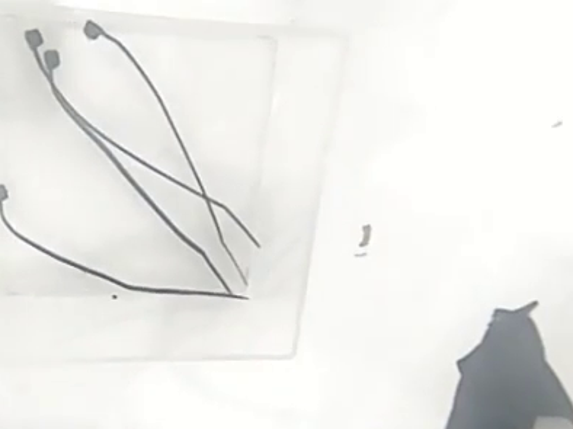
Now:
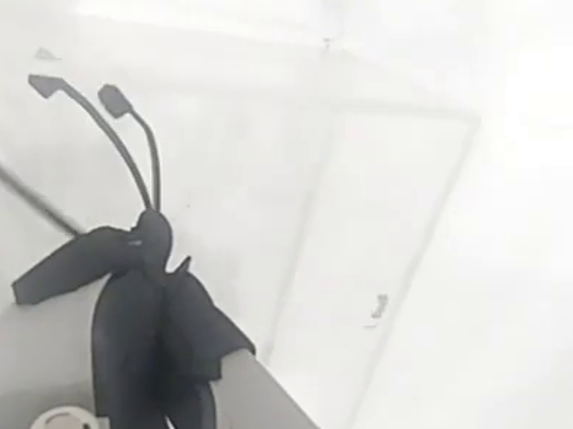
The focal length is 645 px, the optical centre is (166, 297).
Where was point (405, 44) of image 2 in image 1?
[351, 24]
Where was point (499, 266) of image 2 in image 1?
[452, 199]
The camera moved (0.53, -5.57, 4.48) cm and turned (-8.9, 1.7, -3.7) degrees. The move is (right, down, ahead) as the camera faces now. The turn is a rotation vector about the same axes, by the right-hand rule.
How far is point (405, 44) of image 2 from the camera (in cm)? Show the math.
In image 1: (351, 24)
Lens distortion: small
Without the rotation = (351, 24) rotated by (8.9, -1.7, 3.7) degrees = (366, -87)
Parallax in y = -87 - 44 = -131 px
Pixels from centre = -87 - 297 = -384 px
Depth = (focal length * move down - pixels from centre * move ahead) / parallax = (645 * (-5.57) - (-384) * 4.48) / (-131) = (-3592.65 - (-1720.32)) / (-131) = -1872.33 / (-131) = 14.3 cm
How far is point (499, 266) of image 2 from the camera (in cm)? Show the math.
In image 1: (452, 199)
Lens distortion: small
Without the rotation = (452, 199) rotated by (8.9, -1.7, 3.7) degrees = (448, 114)
Parallax in y = 114 - 266 = -152 px
Pixels from centre = 114 - 297 = -183 px
Depth = (focal length * move down - pixels from centre * move ahead) / parallax = (645 * (-5.57) - (-183) * 4.48) / (-152) = (-3592.65 - (-819.84)) / (-152) = -2772.81 / (-152) = 18.2 cm
